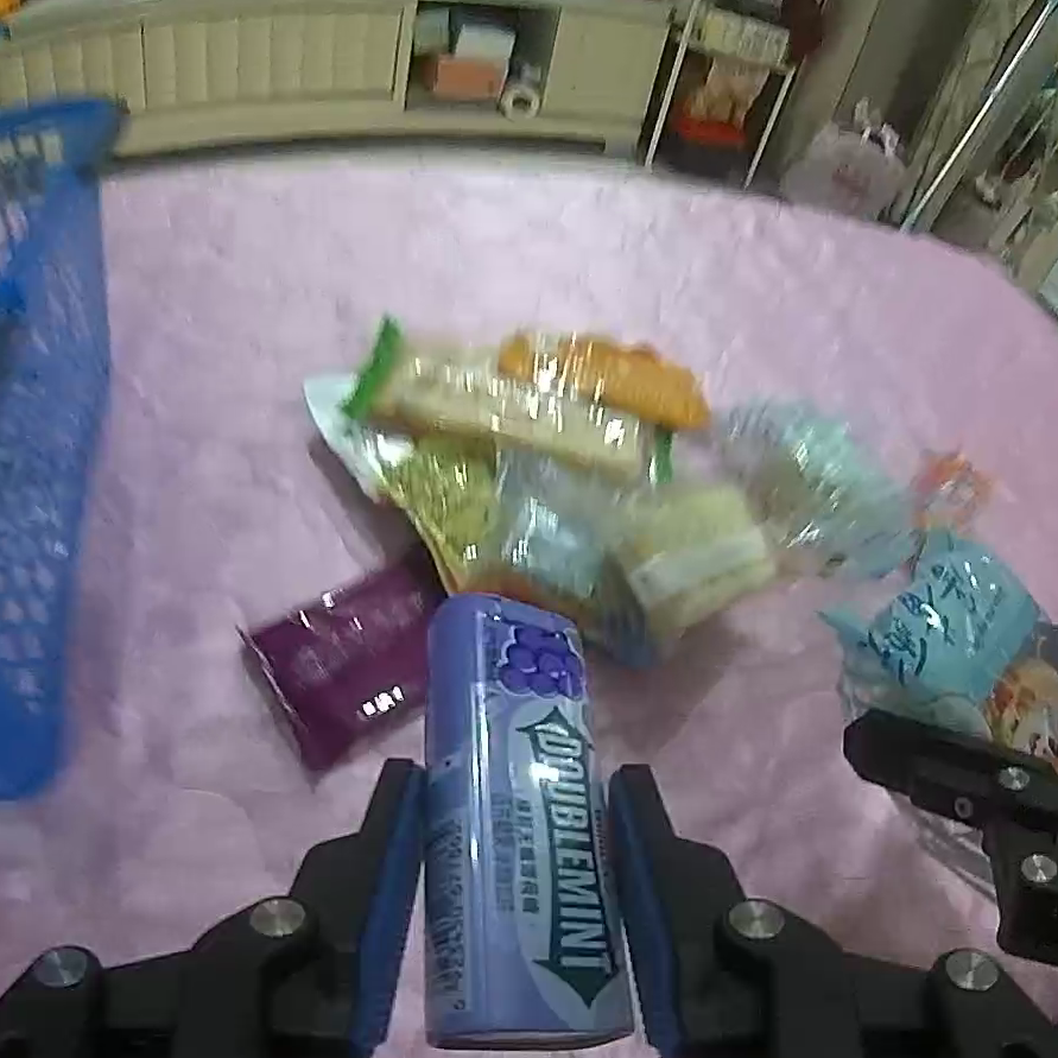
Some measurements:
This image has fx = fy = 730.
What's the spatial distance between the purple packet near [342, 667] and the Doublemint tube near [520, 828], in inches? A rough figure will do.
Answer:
~6 inches
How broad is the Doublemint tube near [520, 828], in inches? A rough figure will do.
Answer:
~1 inch
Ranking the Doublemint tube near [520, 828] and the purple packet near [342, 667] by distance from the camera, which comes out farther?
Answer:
The purple packet
